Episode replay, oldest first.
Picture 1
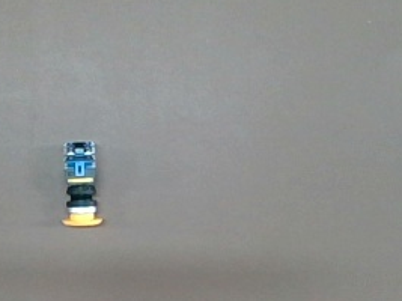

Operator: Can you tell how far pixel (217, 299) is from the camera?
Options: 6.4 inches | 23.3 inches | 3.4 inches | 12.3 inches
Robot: 23.3 inches
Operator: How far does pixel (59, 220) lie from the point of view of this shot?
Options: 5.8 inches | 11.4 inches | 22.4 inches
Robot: 22.4 inches
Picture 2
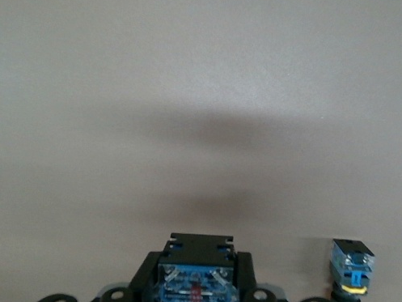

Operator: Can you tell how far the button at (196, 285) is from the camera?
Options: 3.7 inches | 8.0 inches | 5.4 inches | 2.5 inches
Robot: 5.4 inches
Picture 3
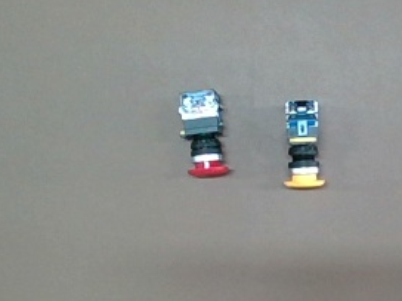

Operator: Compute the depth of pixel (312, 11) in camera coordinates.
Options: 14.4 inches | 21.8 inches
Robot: 21.8 inches
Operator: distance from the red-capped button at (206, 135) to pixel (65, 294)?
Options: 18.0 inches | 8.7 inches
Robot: 8.7 inches
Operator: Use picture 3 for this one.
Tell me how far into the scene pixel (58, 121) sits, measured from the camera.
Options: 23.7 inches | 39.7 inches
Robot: 23.7 inches
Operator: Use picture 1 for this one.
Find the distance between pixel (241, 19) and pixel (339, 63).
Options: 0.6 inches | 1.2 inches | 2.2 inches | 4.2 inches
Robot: 4.2 inches
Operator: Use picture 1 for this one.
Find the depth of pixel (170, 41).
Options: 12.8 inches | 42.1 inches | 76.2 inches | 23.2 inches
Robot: 23.2 inches
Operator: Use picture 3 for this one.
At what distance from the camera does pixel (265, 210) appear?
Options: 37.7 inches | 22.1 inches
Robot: 22.1 inches
